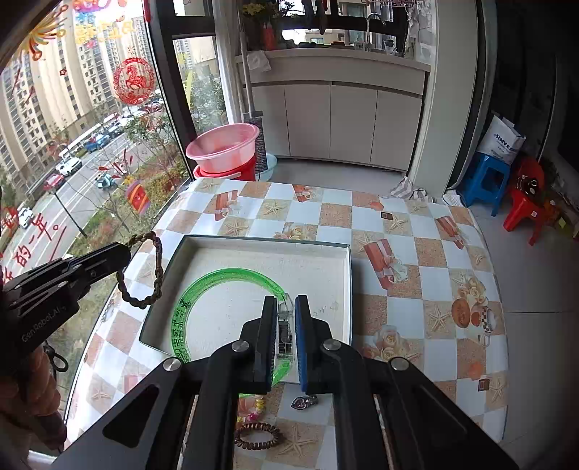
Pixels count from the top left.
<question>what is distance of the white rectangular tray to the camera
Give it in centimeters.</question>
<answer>34.9 centimetres.</answer>
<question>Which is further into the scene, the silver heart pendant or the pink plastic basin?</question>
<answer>The pink plastic basin.</answer>
